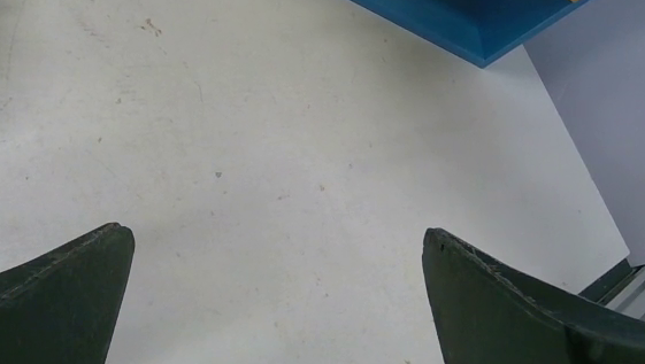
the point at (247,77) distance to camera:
416 millimetres
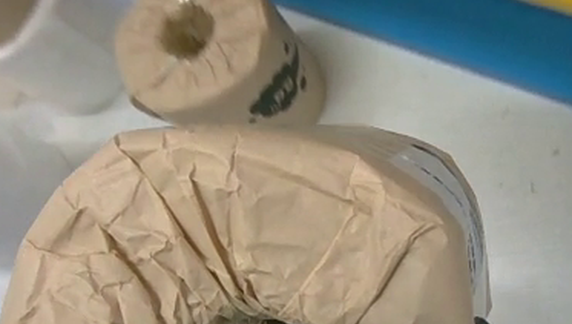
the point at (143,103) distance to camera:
440 millimetres
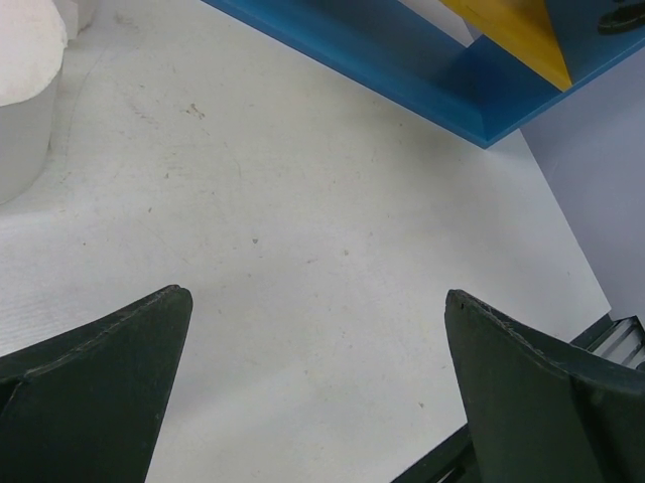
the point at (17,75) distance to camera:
209 millimetres
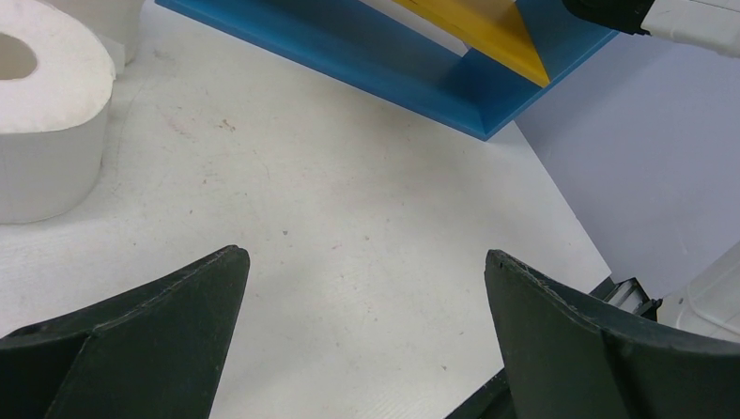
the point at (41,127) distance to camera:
222 millimetres
